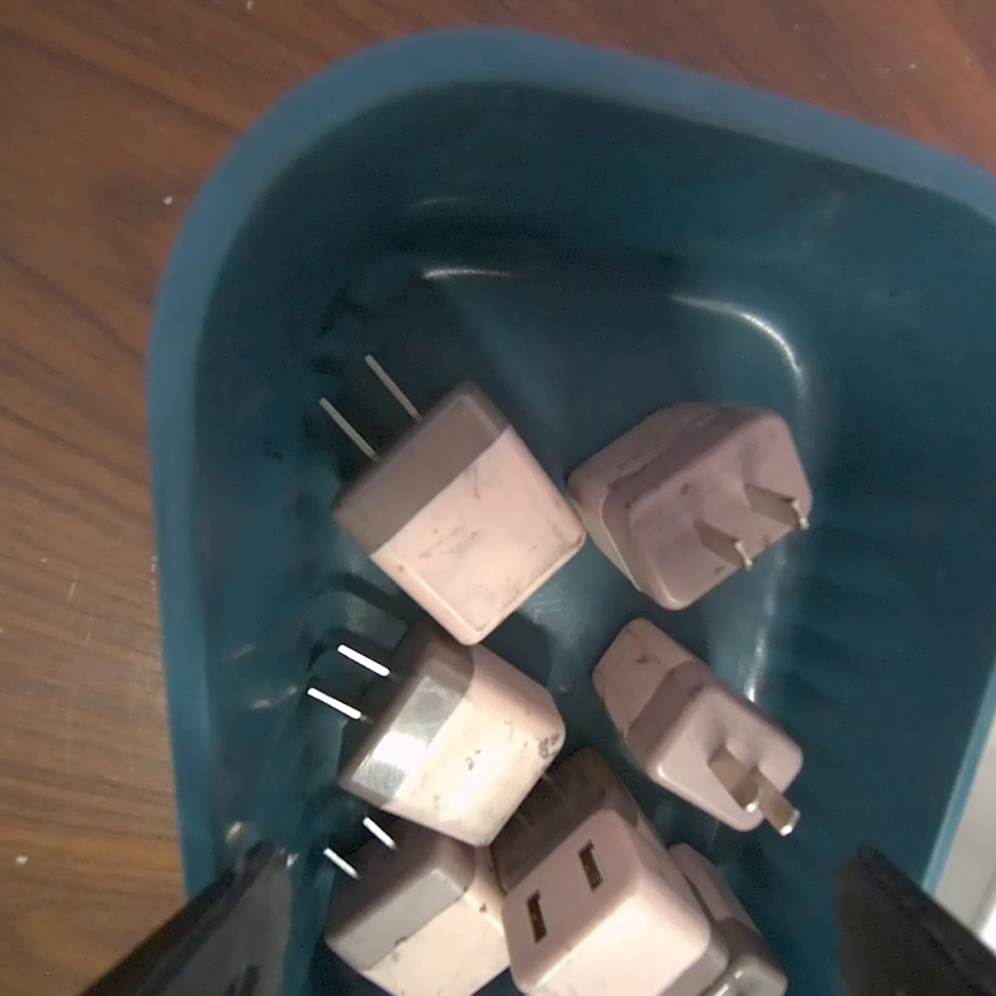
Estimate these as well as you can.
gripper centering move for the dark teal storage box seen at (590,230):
Right by 0.008 m; up by 0.084 m
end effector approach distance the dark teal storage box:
0.074 m
